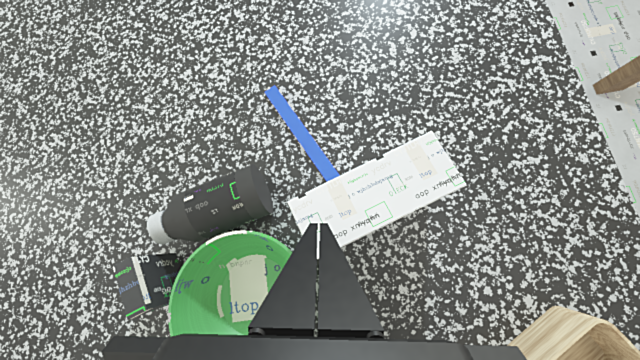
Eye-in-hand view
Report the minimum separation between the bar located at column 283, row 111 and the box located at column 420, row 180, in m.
Roughly 0.012m
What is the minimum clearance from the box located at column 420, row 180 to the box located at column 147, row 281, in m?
Roughly 0.136m
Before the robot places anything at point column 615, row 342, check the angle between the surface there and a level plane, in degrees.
Roughly 90 deg
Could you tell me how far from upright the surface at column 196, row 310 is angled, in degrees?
Roughly 32 deg
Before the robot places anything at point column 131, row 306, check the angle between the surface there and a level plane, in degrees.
Roughly 0 deg
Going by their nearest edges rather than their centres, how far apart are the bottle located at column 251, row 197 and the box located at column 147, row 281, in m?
Roughly 0.009m
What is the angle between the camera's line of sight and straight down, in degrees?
Roughly 14 deg
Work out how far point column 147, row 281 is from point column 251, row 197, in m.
Roughly 0.108m
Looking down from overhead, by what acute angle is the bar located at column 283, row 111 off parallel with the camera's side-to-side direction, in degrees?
Roughly 56 deg
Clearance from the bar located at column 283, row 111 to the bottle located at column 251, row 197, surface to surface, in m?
Roughly 0.051m
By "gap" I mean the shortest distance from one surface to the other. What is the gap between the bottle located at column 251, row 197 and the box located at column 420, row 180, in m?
Roughly 0.029m
